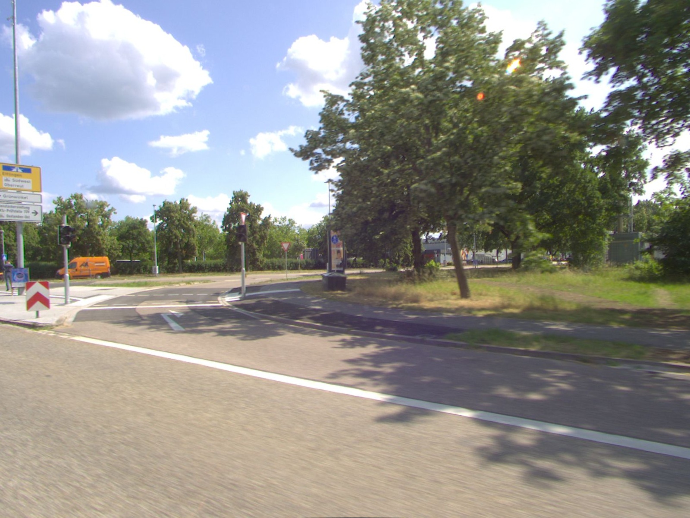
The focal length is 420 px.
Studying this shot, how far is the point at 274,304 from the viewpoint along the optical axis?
50.6ft

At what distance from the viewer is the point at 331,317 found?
11.9 metres

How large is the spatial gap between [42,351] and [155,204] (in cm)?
4999

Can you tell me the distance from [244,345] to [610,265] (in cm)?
3951

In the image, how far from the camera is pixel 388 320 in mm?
11097

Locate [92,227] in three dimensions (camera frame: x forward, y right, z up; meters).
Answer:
(50.30, -29.64, 3.54)

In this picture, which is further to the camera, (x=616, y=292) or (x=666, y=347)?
(x=616, y=292)

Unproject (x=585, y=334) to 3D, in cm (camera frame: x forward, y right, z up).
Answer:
(883, 509, -154)

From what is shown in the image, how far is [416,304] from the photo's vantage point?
45.7ft

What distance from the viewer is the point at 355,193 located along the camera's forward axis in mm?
15471

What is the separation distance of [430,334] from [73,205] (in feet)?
179

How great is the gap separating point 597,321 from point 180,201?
5473 centimetres

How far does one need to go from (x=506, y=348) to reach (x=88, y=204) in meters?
57.6

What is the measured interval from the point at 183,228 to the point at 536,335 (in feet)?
186

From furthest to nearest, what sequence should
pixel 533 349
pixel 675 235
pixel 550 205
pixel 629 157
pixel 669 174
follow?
pixel 550 205 > pixel 675 235 > pixel 669 174 > pixel 629 157 > pixel 533 349

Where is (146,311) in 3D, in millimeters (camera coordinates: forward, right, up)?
(14274, -6647, -1686)

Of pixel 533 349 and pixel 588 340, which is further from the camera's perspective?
pixel 588 340

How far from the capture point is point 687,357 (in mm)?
6765

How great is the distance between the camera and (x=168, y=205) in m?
57.4

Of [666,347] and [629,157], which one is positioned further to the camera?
[629,157]

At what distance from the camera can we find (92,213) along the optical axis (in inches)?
2080

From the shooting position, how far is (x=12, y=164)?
1980 cm

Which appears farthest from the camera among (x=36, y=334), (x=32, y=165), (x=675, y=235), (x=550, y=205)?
(x=550, y=205)
